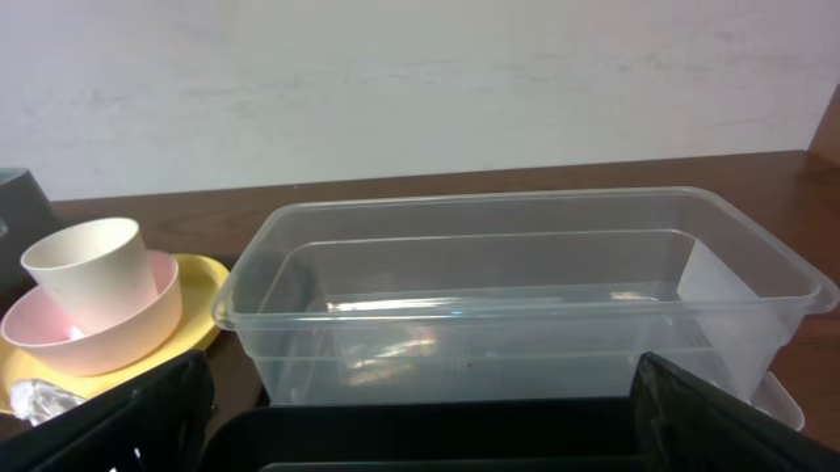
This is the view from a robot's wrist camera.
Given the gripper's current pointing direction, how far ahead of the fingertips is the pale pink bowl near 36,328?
7.0 inches
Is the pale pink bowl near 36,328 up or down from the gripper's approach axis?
down
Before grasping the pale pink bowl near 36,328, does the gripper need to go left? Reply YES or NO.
YES
